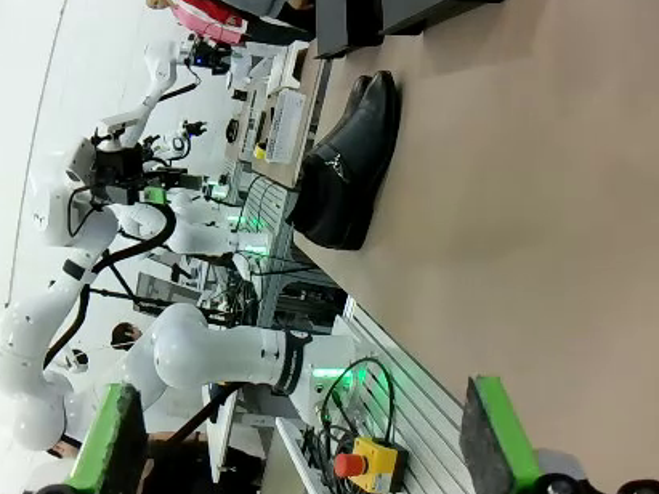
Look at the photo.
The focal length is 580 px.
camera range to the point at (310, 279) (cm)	230.2
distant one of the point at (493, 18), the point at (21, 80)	point at (21, 80)
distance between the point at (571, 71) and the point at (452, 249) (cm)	22.5
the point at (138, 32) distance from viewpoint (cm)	431.5
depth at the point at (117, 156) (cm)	89.8
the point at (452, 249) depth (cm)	60.1
